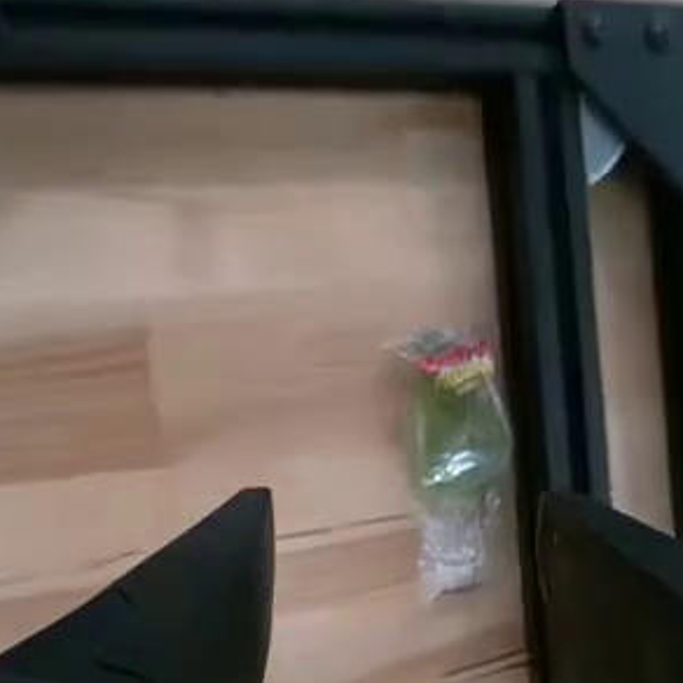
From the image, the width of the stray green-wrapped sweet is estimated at 1.2 inches.
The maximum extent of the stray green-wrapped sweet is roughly 2.9 inches.
